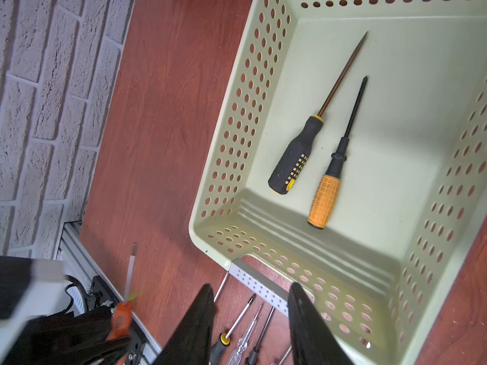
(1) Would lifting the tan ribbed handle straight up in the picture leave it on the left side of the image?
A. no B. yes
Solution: A.
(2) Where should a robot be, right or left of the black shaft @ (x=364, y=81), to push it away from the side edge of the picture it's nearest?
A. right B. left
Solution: A.
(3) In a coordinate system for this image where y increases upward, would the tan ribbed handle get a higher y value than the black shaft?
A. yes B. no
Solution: B.
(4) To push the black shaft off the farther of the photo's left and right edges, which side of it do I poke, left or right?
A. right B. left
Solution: A.
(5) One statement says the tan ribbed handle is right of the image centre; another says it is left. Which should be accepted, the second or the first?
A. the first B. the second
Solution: A.
